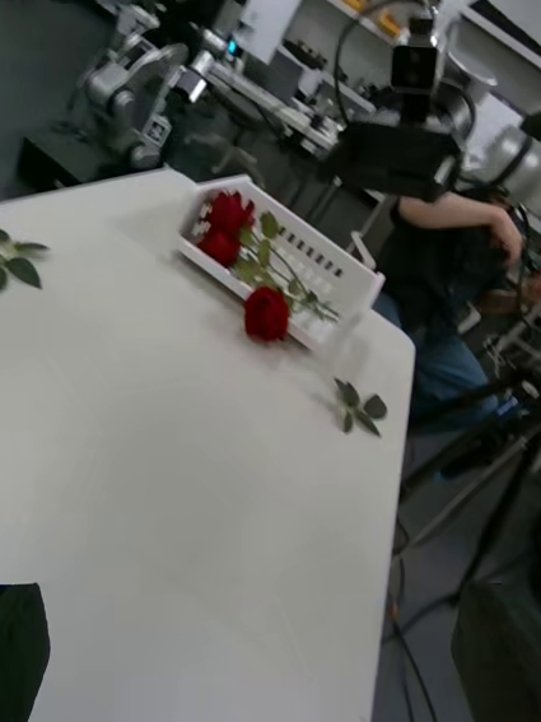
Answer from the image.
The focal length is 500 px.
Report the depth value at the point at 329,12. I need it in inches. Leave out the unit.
201.1
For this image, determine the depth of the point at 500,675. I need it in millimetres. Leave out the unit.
95
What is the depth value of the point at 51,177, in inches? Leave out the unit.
87.8
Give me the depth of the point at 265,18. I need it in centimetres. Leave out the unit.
270.3
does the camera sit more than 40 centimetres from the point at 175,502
yes
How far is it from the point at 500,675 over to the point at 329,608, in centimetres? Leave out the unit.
47.4
